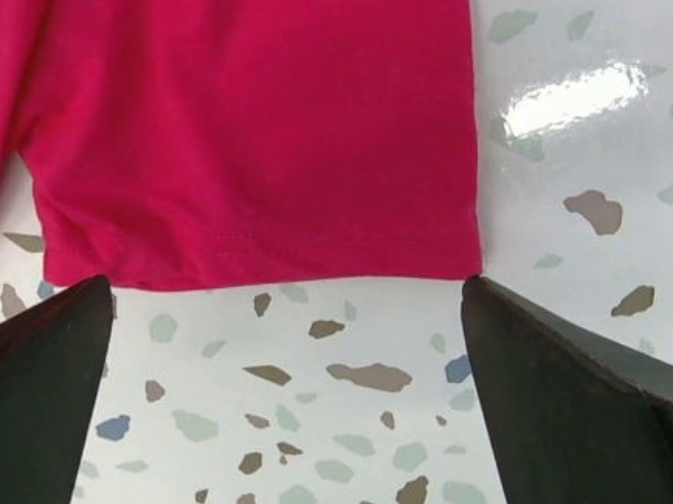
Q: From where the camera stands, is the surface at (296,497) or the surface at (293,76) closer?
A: the surface at (293,76)
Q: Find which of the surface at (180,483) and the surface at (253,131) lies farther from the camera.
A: the surface at (180,483)
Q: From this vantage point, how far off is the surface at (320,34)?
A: roughly 180 mm
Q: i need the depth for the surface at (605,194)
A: roughly 196 mm
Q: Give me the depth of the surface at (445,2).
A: roughly 174 mm
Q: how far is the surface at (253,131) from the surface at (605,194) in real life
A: roughly 113 mm
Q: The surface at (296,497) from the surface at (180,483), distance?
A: roughly 52 mm
